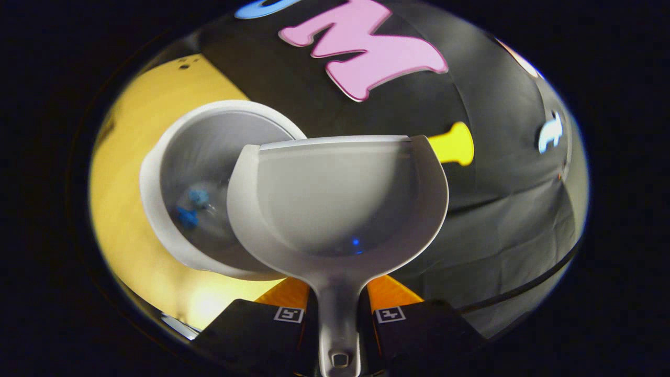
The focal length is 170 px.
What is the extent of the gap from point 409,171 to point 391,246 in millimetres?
87

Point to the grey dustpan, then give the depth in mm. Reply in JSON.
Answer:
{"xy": [340, 199], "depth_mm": 157}

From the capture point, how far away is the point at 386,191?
0.512ft

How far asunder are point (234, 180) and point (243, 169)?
0.019m

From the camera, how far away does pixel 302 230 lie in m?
0.152

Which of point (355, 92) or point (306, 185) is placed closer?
point (306, 185)

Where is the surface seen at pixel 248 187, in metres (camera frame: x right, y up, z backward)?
(-0.089, 0.006, -0.154)

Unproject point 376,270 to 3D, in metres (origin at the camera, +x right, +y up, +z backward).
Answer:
(0.030, -0.065, -0.108)

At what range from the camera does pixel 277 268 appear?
0.104 m

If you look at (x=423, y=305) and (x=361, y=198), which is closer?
(x=423, y=305)

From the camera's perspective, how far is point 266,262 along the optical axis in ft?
0.342

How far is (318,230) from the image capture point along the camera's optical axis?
15.1 centimetres

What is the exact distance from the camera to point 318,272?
0.113m

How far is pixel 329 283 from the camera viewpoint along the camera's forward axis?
0.335 feet

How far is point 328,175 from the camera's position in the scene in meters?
0.161

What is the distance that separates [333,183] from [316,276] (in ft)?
0.313

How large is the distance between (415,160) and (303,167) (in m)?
0.118
